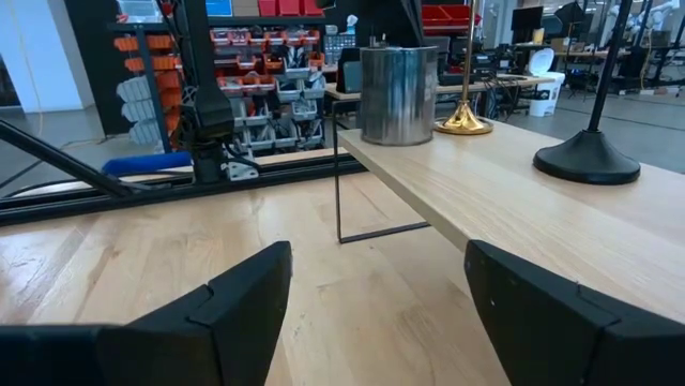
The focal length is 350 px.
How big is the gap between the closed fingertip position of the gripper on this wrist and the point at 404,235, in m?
0.376

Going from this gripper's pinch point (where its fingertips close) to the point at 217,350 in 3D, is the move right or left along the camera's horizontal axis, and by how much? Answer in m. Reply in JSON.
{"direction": "left", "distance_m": 0.033}

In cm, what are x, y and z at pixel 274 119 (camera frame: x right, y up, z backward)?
(-46.9, 50.7, -233.1)

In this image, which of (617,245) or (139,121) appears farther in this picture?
(139,121)

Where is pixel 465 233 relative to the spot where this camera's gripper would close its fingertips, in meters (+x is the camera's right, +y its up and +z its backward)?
(0.055, -0.002, -0.080)

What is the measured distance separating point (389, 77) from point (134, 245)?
0.400 meters

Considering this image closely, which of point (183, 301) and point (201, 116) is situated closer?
point (183, 301)

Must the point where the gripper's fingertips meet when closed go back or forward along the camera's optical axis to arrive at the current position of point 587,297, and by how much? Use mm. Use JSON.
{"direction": "back", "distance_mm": 41}

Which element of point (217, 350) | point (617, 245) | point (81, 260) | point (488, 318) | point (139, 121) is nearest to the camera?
point (217, 350)

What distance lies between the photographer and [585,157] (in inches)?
9.97

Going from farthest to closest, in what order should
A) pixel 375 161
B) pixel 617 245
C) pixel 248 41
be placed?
pixel 248 41, pixel 375 161, pixel 617 245

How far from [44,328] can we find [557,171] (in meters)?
0.293

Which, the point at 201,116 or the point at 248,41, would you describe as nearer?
the point at 201,116

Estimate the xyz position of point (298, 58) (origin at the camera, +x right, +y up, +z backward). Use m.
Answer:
(-0.298, 0.875, -2.224)

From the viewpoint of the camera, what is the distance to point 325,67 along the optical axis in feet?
8.032

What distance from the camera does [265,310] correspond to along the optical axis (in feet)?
0.273

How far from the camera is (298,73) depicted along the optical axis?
220.4 cm

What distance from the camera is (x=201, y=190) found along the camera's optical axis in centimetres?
60.8

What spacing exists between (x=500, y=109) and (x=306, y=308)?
375.7 centimetres

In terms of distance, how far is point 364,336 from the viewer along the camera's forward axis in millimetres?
317

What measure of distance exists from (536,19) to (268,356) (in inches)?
240.33

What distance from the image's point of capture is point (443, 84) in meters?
2.615

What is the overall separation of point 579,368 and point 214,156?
2.029ft

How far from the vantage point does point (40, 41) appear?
359.0 centimetres

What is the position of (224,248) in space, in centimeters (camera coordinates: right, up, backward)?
(-15.9, -6.9, -45.8)

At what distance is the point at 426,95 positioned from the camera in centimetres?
32.4
